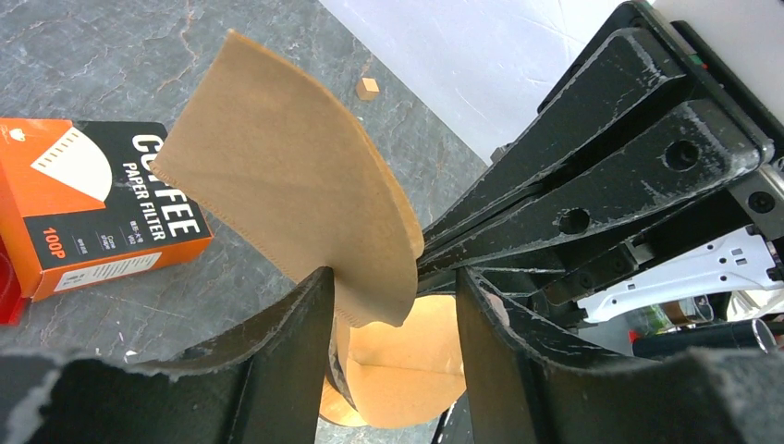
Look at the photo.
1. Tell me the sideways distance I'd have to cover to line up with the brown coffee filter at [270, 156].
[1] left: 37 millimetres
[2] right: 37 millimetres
1
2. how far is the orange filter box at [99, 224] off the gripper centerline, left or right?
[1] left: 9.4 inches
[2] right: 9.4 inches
1
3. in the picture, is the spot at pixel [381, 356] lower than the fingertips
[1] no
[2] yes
2
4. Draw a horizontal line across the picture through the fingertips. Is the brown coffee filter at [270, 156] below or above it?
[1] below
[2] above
2
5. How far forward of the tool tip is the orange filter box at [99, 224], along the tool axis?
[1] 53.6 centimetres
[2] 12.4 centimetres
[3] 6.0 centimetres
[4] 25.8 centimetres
2
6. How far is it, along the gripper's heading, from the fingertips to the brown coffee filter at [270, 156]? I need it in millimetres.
13 millimetres
